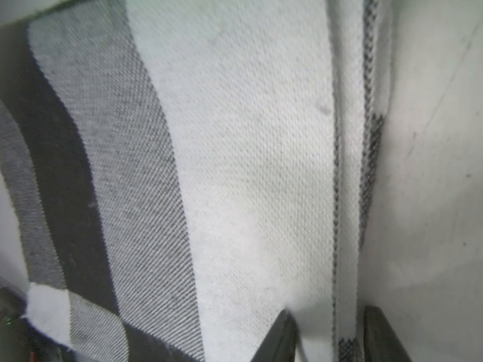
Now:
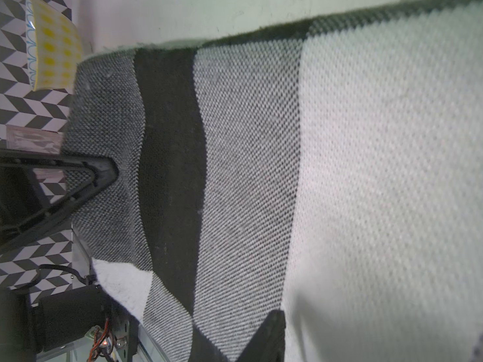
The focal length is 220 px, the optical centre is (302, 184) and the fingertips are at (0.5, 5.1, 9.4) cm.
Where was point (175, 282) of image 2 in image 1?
[93, 290]
